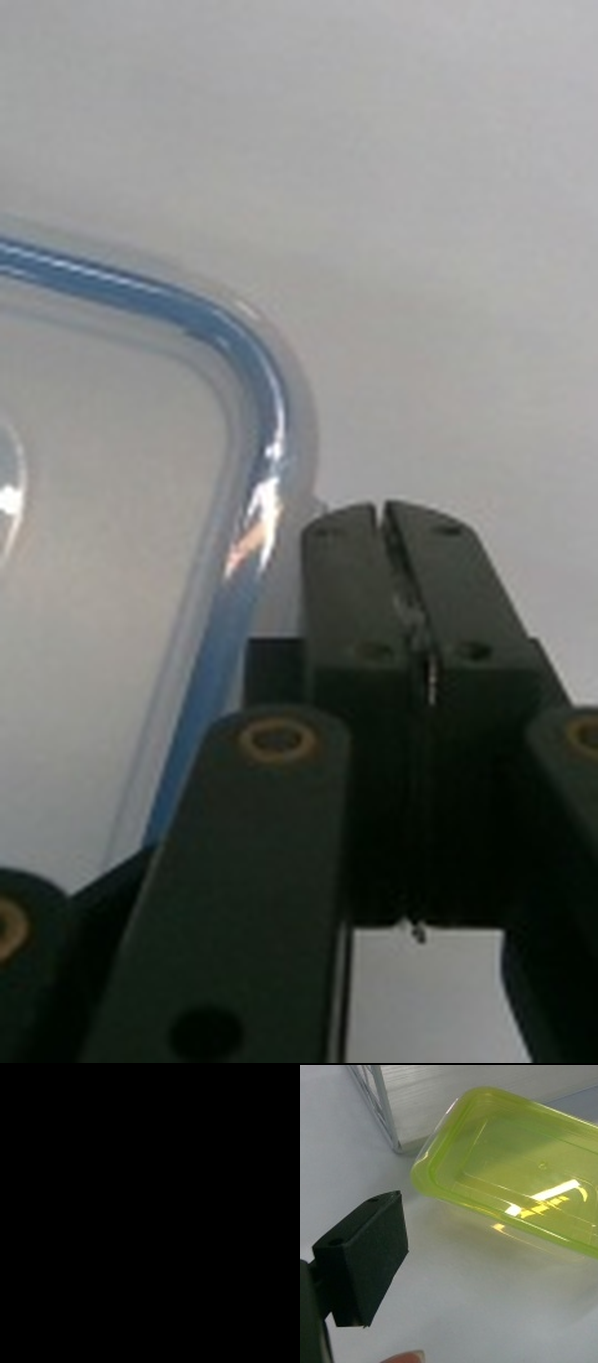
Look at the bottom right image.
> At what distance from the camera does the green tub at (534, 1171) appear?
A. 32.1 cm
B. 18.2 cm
B
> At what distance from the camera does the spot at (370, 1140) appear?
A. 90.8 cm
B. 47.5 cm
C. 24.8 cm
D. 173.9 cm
C
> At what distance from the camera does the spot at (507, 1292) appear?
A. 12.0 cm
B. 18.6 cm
B
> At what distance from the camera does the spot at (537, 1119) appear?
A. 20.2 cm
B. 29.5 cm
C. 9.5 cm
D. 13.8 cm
A
